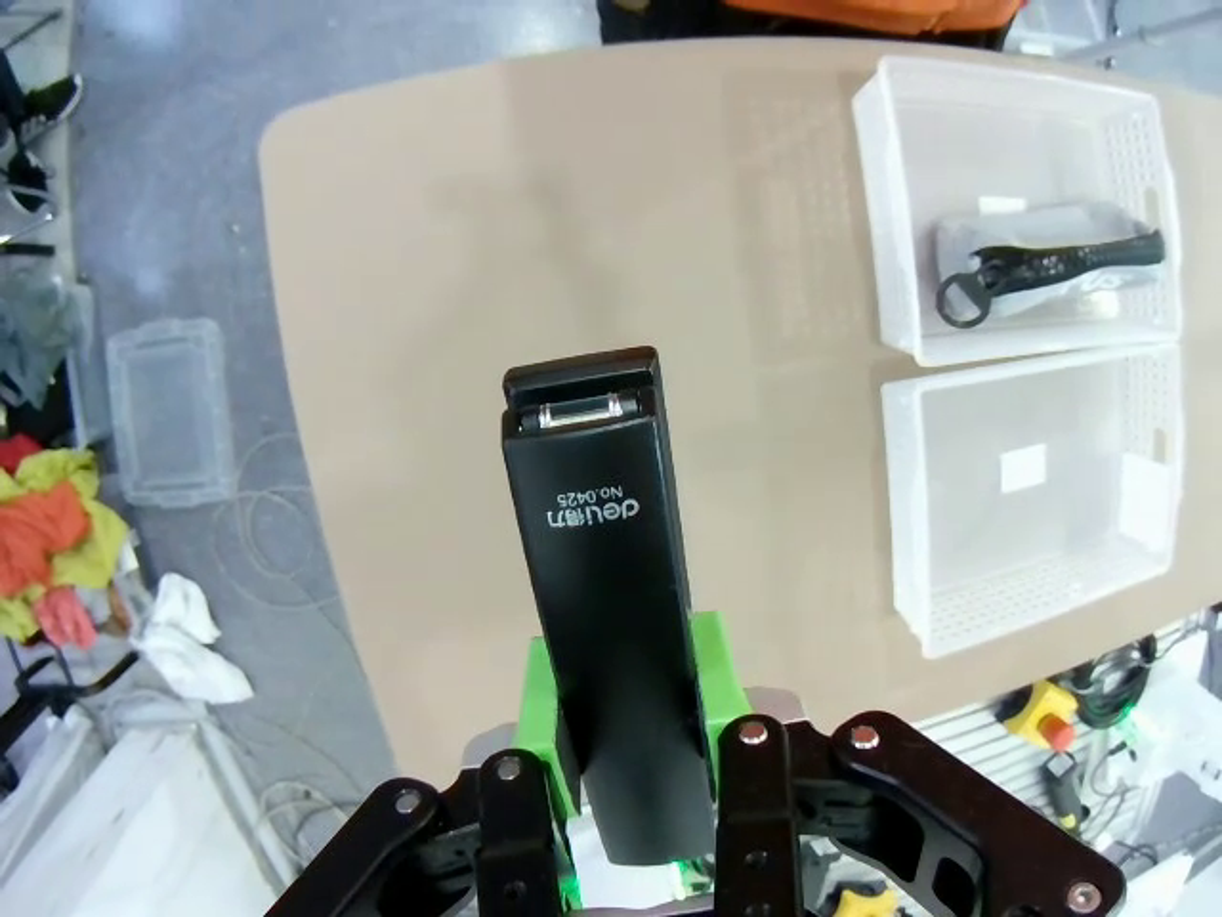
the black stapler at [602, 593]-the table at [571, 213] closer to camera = black stapler
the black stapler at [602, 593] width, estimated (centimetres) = 3
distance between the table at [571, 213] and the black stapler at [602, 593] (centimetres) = 39
